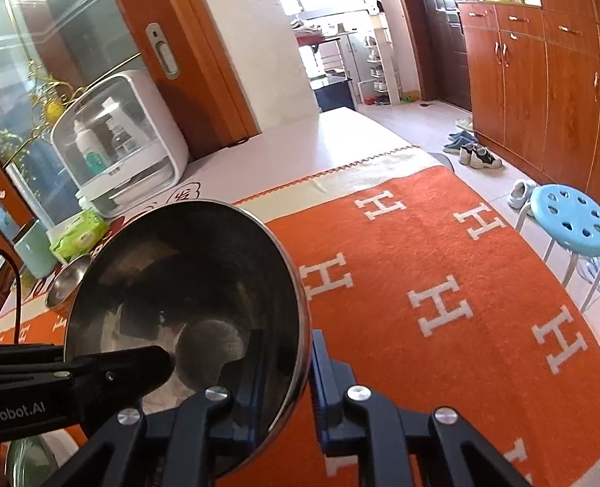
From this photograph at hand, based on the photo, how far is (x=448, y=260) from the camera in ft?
0.764

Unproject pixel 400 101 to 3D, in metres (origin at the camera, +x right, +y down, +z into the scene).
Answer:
(1.086, -1.539, 2.706)

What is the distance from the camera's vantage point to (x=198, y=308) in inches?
5.92

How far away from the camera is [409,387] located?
6.52 inches

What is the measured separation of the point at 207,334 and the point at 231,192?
1.114ft

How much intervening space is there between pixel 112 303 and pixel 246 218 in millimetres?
87

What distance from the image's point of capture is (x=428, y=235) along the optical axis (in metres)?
0.262

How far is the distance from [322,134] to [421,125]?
2077 mm

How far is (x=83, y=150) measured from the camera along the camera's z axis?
48.6 centimetres

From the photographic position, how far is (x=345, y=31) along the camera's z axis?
8.000ft

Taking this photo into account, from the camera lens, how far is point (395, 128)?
223.2 cm

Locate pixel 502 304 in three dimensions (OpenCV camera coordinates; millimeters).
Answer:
(161, 45, 184)

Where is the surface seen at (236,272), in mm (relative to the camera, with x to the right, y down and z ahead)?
(-32, 15, 143)

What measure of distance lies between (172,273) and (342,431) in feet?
0.393

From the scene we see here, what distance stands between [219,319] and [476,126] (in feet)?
7.108

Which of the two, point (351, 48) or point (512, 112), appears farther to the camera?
point (351, 48)

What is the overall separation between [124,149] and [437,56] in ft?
9.887

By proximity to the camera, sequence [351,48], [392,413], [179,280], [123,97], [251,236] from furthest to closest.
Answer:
[351,48]
[123,97]
[179,280]
[251,236]
[392,413]

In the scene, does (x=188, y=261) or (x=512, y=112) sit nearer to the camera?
(x=188, y=261)

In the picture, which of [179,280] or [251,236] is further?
[179,280]

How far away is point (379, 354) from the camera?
19.1 cm

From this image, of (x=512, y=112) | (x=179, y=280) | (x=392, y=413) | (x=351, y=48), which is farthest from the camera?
(x=351, y=48)

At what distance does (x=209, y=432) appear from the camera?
59 millimetres
